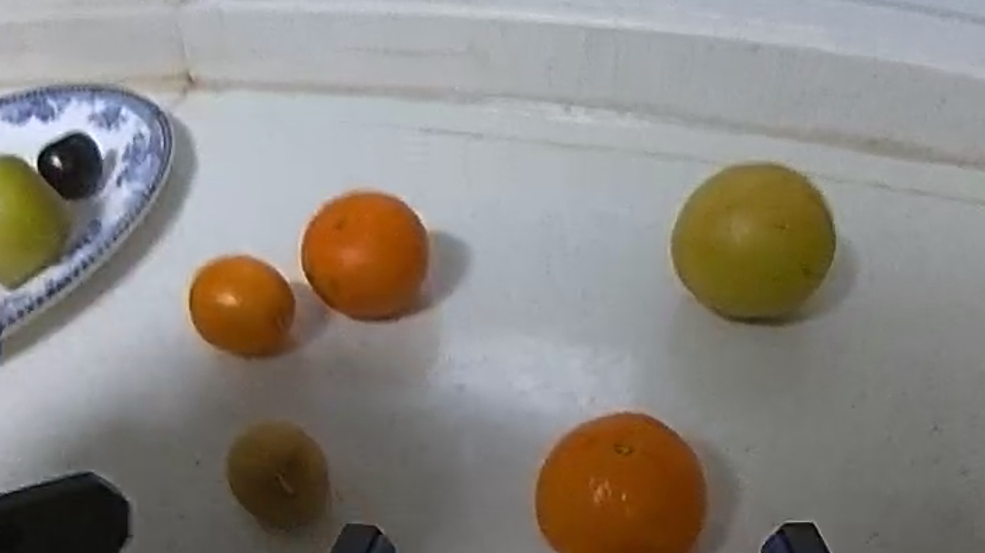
[INFO] closer: the orange at x=622, y=482 or the green fruit at x=755, y=235: orange
[INFO] the green fruit at x=755, y=235 width across (centimeters): 5.0
[INFO] distance the green fruit at x=755, y=235 to the orange at x=622, y=482 (centimeters): 9.4
